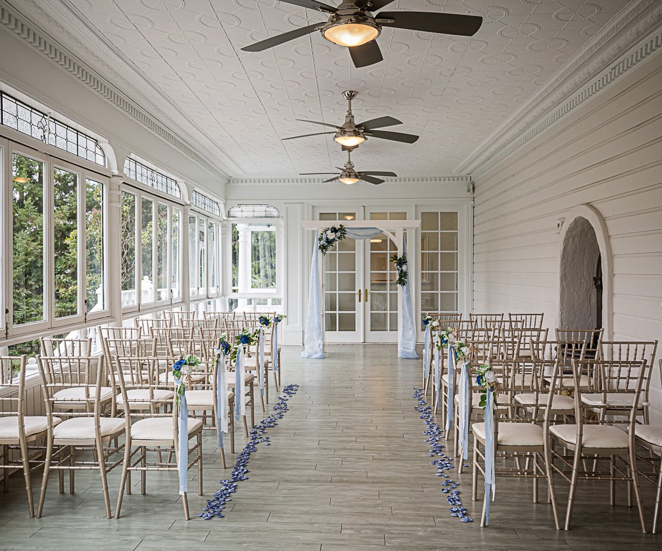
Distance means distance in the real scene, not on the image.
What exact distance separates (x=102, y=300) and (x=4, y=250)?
6.25 feet

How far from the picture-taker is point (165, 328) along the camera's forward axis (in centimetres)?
514

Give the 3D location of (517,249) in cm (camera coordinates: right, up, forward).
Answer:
(297, 41, 821)

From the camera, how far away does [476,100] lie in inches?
249

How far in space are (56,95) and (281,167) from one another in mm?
5877

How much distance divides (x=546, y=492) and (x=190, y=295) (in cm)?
699

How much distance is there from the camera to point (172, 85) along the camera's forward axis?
576 cm

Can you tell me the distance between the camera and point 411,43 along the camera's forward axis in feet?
15.2

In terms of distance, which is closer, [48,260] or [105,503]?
[105,503]

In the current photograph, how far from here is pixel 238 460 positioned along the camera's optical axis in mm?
4328

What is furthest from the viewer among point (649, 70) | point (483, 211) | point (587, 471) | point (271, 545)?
point (483, 211)

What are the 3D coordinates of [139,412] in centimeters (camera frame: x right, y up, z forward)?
(-173, -123, 463)

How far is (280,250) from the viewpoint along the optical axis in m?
11.7

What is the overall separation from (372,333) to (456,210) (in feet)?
10.9

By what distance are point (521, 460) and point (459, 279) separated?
743 centimetres

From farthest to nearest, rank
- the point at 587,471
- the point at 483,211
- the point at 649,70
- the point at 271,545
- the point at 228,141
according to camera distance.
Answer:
the point at 483,211 → the point at 228,141 → the point at 649,70 → the point at 587,471 → the point at 271,545

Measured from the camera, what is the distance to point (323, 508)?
3.45m

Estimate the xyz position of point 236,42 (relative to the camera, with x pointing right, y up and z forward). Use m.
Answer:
(-0.85, 2.10, 4.63)

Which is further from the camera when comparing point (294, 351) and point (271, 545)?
point (294, 351)

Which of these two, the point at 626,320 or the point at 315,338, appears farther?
the point at 315,338

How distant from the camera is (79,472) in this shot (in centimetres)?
414

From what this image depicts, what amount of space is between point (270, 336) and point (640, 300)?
434cm

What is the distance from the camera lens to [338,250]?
11594mm
